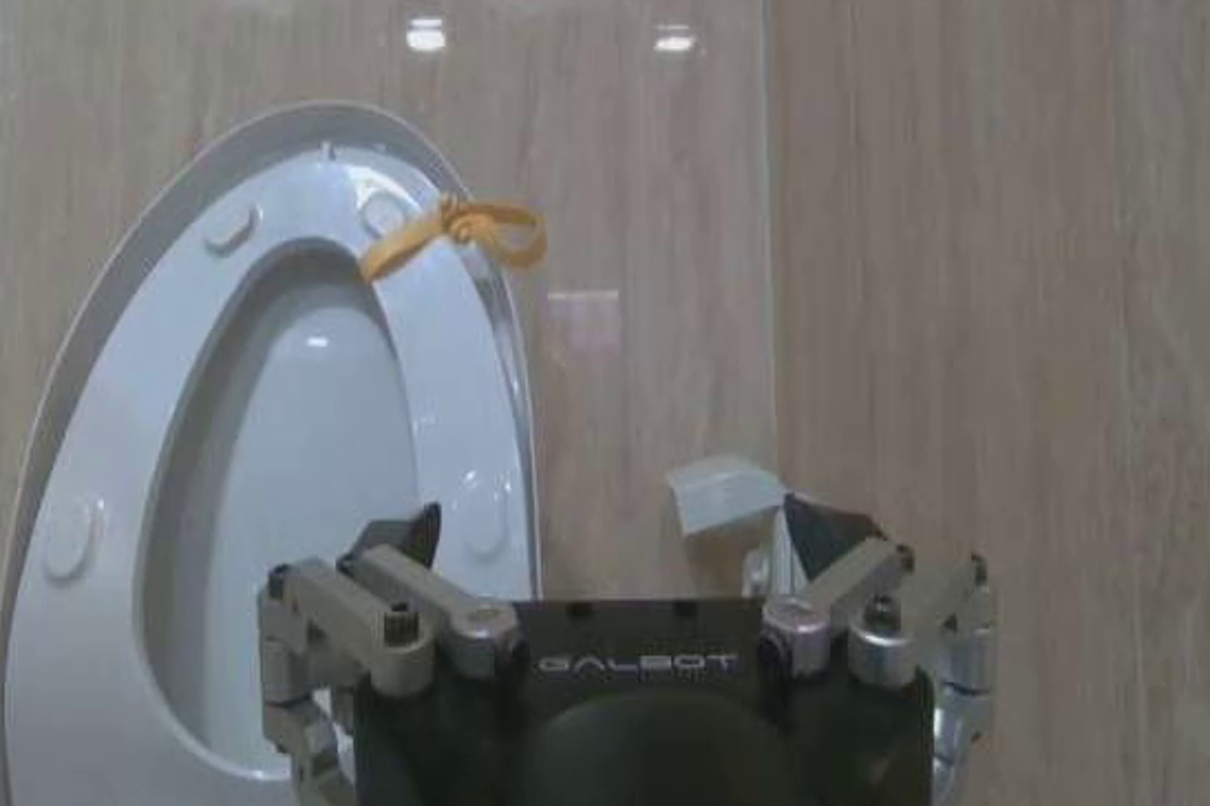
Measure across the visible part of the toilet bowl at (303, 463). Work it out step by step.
Real size ~ 40.6 cm
Edges: (29, 463), (531, 463)
Size in pixels = 531 - 29 = 502 px
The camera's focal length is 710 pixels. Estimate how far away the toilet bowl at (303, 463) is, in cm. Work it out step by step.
Depth = focal length * real size / size in pixels = 710 * 40.6 / 502 = 57.4 cm
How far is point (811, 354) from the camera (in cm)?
80.1
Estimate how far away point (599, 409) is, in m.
0.913
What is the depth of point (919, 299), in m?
0.563
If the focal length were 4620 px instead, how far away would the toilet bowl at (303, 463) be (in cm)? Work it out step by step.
Depth = focal length * real size / size in pixels = 4620 * 40.6 / 502 = 373.6 cm
